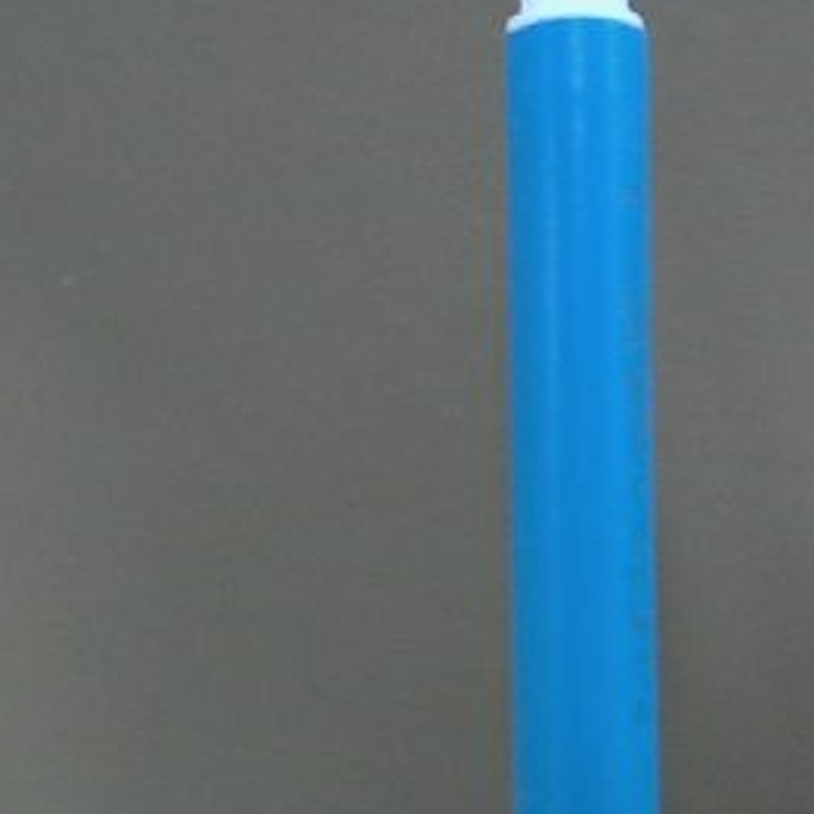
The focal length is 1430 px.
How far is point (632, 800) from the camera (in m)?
0.137
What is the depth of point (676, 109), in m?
0.247
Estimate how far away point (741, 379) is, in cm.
24.7
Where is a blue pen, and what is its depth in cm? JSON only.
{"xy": [586, 509], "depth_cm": 13.5}
